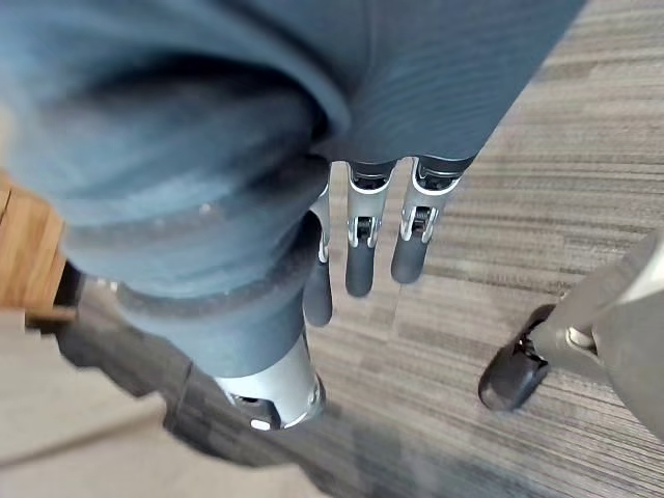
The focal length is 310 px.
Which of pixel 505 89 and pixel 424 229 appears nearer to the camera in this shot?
pixel 505 89

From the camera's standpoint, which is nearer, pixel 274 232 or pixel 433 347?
pixel 274 232

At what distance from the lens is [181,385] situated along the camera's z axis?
2.555 feet

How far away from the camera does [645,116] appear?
47.5 cm

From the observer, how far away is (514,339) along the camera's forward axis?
0.494m

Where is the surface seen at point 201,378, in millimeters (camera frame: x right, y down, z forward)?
(-297, 283, 756)

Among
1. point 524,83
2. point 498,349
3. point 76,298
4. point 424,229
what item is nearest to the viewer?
point 524,83

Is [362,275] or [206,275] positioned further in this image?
[362,275]

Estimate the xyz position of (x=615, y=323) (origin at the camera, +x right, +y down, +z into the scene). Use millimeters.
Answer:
(162, 34, 173)

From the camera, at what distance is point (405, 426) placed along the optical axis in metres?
0.549

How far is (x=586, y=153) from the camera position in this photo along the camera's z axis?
0.500 m

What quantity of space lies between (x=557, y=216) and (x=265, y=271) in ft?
1.932

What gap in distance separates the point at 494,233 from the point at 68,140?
592mm

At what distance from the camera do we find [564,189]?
50.4 centimetres

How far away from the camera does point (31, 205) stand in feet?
3.101

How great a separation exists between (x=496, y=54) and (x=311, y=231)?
5.3 centimetres

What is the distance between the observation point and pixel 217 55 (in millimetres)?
46

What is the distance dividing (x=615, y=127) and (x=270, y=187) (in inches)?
26.37

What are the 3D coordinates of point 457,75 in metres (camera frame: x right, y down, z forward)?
(0.028, -0.040, 0.067)

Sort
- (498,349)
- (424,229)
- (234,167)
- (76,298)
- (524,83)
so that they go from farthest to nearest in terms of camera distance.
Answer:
1. (76,298)
2. (498,349)
3. (424,229)
4. (524,83)
5. (234,167)

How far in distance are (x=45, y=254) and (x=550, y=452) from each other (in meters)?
1.384

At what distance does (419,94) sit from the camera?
0.232 feet

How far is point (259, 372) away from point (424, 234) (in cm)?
9.9
